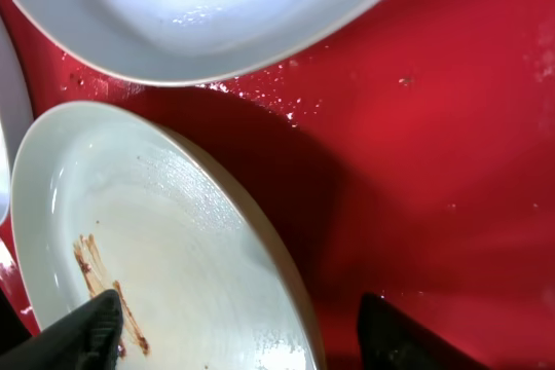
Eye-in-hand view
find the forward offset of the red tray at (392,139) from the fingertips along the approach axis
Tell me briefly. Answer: About 1.2 centimeters, forward only.
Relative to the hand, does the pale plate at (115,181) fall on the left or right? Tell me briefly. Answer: My answer: left.
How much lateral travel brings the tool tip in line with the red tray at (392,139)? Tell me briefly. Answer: That's 4.0 centimeters right.
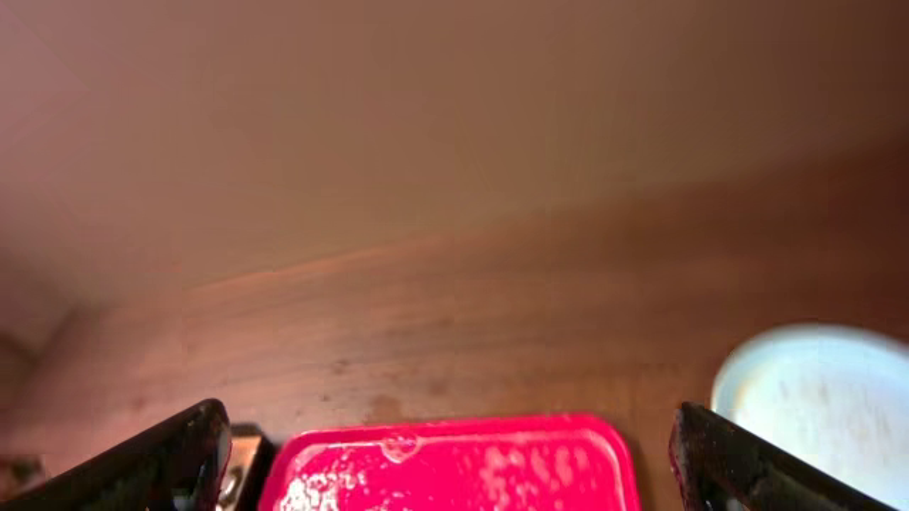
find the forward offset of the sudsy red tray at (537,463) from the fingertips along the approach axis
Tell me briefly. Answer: About 26.3 centimeters, forward only.
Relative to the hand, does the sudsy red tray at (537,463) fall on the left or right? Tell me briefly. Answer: My answer: right.
